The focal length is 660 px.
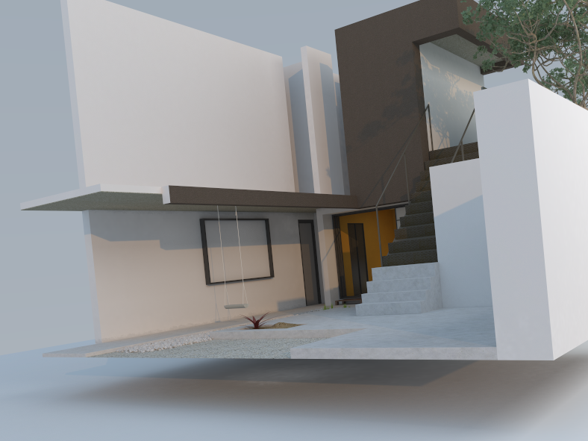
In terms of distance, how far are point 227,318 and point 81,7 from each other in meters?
6.14

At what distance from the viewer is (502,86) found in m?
5.64

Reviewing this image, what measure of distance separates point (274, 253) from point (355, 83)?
400cm

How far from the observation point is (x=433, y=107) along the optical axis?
1352 centimetres

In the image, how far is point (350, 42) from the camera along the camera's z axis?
1391 cm

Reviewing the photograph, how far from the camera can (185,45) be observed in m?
13.2

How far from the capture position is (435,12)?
12734mm

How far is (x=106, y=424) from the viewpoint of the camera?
764 cm

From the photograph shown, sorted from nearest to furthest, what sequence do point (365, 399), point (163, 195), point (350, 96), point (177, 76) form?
point (365, 399)
point (163, 195)
point (177, 76)
point (350, 96)

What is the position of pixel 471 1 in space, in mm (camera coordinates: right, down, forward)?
(3472, -4244, 13077)

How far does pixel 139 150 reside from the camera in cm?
1196

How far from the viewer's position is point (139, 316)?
11470 millimetres

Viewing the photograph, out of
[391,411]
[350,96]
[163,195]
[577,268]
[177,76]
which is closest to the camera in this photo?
[577,268]

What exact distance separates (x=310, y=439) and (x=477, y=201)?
5.29 meters

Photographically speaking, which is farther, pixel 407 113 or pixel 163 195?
pixel 407 113

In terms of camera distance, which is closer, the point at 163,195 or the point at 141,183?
the point at 163,195

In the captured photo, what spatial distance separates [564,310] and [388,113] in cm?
820

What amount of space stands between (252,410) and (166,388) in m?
2.66

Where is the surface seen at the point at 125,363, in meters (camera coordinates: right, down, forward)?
(-3.45, 2.93, 13.51)

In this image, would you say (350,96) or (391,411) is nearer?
(391,411)

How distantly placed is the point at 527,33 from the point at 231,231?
261 inches

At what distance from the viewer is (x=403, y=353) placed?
245 inches

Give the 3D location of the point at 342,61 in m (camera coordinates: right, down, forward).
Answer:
(1.03, -3.30, 14.03)
